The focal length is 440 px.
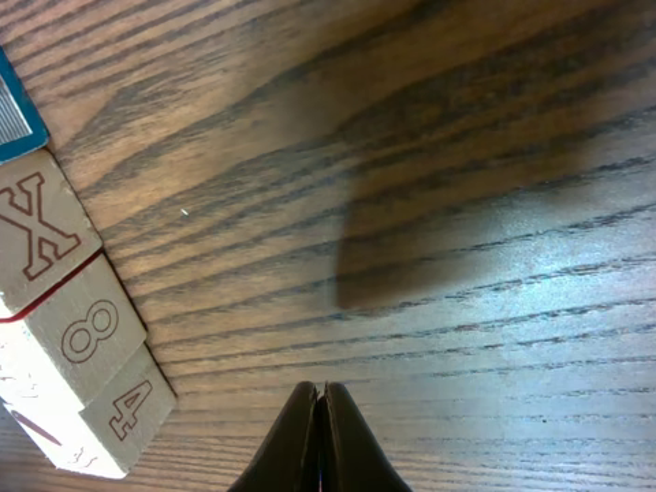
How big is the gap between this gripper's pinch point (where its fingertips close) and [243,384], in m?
0.049

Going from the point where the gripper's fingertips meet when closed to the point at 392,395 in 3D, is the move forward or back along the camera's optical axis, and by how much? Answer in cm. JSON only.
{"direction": "forward", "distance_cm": 2.5}

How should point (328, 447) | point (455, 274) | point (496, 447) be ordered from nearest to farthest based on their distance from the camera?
1. point (328, 447)
2. point (455, 274)
3. point (496, 447)

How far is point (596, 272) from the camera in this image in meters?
0.085

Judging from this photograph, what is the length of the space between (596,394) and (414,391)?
0.041m

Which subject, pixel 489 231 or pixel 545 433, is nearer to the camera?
pixel 489 231

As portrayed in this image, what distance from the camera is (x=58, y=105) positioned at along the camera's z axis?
0.329ft

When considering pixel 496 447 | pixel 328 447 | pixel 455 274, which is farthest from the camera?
pixel 496 447

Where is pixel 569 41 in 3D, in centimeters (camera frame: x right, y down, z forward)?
(3.7, -3.1, 6.7)

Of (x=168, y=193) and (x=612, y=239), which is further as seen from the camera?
(x=168, y=193)

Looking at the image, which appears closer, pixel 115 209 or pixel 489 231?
pixel 489 231

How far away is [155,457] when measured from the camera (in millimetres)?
181

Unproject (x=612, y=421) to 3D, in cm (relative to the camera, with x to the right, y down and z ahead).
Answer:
(6.6, 4.1, 10.4)

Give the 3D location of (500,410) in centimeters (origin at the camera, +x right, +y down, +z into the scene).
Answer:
(4.3, 4.1, 11.2)

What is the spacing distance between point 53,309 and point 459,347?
0.098 meters

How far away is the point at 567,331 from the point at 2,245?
0.123 m

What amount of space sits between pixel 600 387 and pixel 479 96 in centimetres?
7.1

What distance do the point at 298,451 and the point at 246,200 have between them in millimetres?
55

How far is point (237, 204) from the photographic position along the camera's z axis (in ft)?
0.331

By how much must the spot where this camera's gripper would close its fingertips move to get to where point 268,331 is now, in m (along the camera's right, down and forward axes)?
(-0.014, -0.011, 0.026)

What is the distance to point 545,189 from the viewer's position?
0.080 meters

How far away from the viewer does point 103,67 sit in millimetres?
92

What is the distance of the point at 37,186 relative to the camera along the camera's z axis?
0.103m

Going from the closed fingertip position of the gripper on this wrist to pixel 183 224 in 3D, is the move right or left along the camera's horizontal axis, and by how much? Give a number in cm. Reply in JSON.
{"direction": "left", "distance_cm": 3.3}

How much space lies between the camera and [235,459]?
163 mm

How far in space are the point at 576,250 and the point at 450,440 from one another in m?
0.067

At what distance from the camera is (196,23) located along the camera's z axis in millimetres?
82
